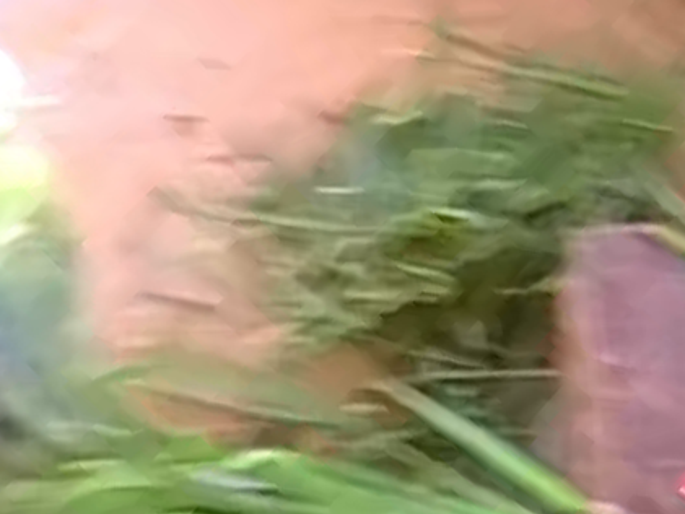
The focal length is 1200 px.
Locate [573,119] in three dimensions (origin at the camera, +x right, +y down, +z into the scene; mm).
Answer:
(258, -154, 1320)

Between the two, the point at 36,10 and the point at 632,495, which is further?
the point at 36,10

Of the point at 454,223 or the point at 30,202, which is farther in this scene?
the point at 454,223

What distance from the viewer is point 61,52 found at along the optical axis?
1545mm

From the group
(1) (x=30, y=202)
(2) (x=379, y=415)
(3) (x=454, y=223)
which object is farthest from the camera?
(3) (x=454, y=223)

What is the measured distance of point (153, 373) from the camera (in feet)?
4.04

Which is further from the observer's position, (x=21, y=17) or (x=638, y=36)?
(x=21, y=17)

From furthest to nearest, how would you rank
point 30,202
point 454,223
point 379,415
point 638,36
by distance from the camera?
point 638,36 > point 454,223 > point 379,415 > point 30,202

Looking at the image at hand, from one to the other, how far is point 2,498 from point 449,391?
2.045 ft

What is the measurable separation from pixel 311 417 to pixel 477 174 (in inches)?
12.05

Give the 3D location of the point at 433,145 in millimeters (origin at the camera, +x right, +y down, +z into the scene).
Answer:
(97, -119, 1274)

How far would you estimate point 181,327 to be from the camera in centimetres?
125.1

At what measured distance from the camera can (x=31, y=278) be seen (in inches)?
28.99

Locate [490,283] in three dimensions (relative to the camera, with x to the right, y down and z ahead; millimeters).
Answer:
(149, 27, 1195)

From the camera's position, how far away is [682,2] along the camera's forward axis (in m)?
1.40

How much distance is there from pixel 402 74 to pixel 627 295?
60.3cm

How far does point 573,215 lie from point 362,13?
1.545ft

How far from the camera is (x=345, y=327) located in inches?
46.28

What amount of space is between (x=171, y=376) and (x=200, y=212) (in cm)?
18.8

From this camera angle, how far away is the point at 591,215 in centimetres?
117.5

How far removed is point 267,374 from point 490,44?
1.750ft

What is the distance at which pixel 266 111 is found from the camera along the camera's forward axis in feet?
4.72

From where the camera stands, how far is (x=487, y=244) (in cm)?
119.8
